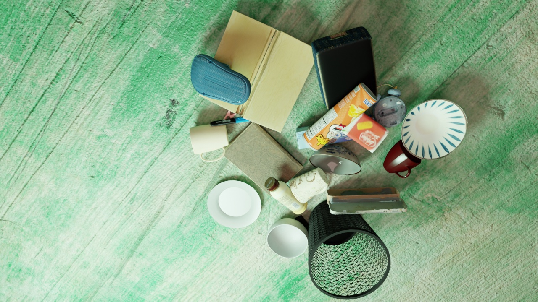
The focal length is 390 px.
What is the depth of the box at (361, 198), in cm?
114.1
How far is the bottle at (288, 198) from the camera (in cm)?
116.8
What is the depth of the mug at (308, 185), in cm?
117.3
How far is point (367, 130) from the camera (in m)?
1.044
